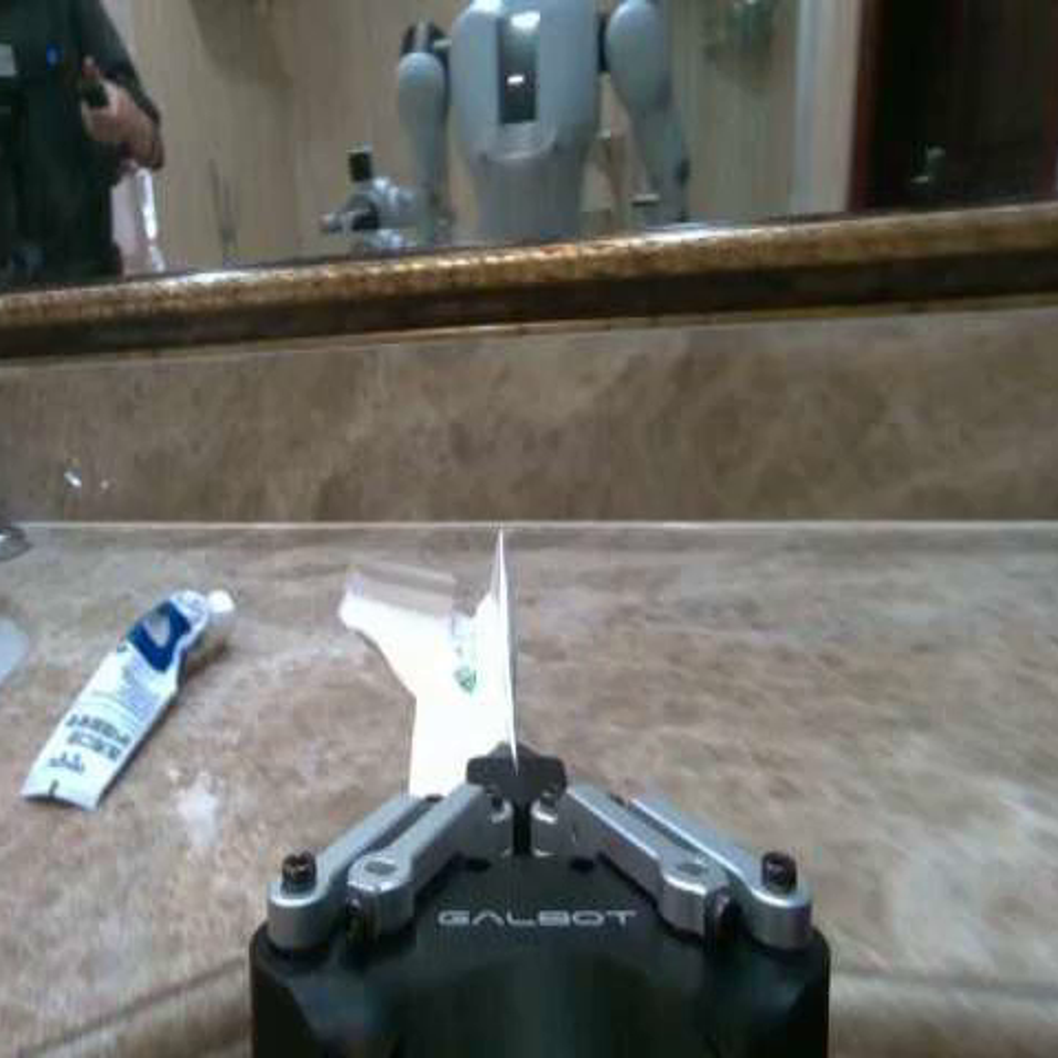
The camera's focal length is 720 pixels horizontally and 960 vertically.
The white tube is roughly 4.4 centimetres across.
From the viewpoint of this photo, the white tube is 40.9 centimetres away.
